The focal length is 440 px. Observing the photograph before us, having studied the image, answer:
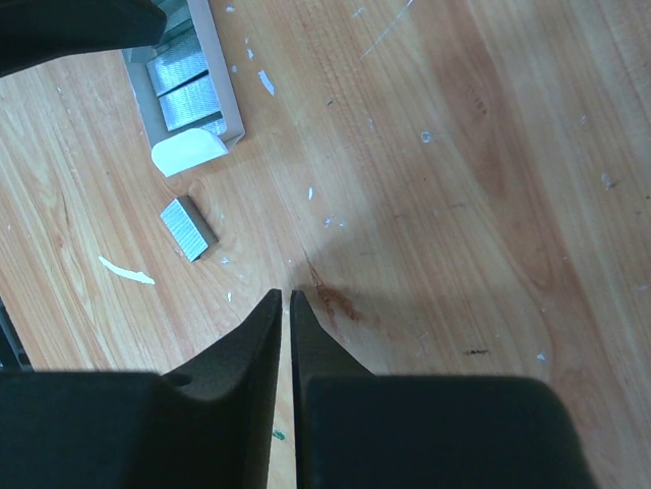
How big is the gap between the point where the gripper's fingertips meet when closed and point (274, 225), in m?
0.03

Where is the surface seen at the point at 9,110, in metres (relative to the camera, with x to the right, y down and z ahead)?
(-0.149, -0.063, 0.197)

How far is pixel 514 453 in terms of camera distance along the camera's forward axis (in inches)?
1.20

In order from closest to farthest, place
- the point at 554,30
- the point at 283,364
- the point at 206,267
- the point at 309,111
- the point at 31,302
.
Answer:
the point at 283,364 → the point at 554,30 → the point at 309,111 → the point at 206,267 → the point at 31,302

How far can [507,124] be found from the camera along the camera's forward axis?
0.376 feet

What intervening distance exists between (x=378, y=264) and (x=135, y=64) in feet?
0.35

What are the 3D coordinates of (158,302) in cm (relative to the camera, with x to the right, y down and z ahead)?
(-7.2, 2.5, 18.5)

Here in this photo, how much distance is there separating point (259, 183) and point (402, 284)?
58 millimetres

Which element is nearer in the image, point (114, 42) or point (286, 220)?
point (114, 42)

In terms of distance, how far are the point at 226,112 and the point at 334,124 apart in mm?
35

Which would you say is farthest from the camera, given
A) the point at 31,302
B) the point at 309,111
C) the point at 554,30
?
the point at 31,302

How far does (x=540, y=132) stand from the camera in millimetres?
112

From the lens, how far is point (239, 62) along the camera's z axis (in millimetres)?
142

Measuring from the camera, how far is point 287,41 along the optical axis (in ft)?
0.44

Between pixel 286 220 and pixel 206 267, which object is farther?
pixel 206 267

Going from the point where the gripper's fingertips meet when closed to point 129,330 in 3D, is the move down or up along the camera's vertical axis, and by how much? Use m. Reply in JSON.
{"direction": "down", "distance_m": 0.021}

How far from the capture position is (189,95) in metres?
0.14

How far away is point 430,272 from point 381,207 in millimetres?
24

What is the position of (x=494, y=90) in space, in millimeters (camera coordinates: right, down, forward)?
(43, -40, 114)

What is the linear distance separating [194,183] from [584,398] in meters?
0.14

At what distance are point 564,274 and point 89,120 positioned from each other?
7.17 inches

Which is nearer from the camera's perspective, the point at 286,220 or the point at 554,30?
the point at 554,30

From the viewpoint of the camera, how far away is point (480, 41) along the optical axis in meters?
0.11

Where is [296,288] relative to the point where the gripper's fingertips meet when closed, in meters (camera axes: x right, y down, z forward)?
(0.003, -0.003, 0.005)

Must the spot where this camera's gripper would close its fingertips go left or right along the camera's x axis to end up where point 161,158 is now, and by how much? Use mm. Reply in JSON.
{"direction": "left", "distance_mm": 40}

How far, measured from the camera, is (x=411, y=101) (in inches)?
4.83

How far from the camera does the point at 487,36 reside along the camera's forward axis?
0.365 ft
